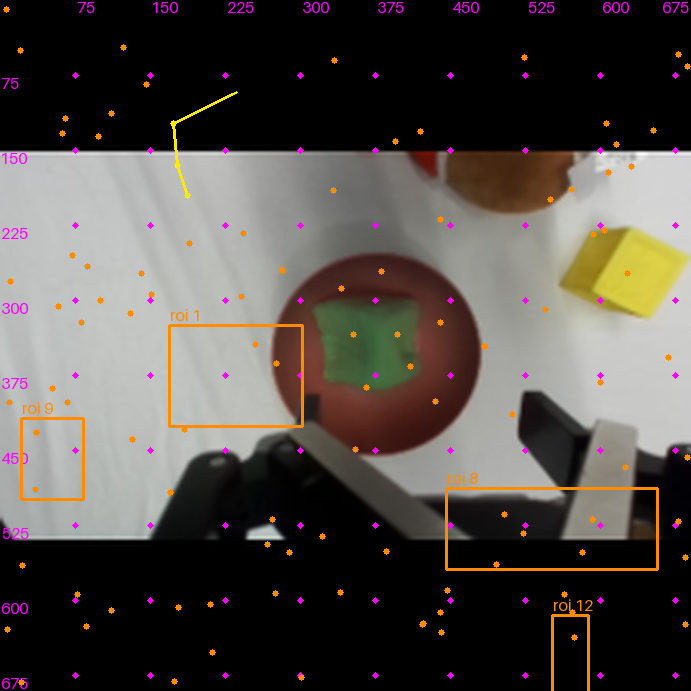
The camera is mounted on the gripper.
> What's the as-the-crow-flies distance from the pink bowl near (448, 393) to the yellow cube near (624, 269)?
about 17.0 cm
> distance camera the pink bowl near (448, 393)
about 34.0 cm
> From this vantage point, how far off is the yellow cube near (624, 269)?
about 29.5 cm
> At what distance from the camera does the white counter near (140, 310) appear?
about 36.4 cm
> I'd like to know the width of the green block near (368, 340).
about 8.5 cm
